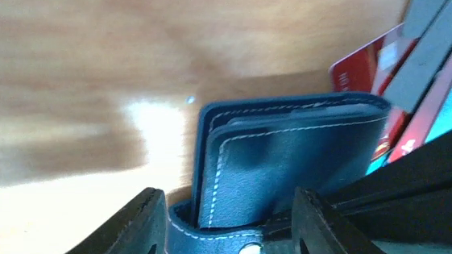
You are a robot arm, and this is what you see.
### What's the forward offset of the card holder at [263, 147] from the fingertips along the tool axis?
~1.2 cm.

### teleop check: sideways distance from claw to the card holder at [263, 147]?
1.1 cm to the right.

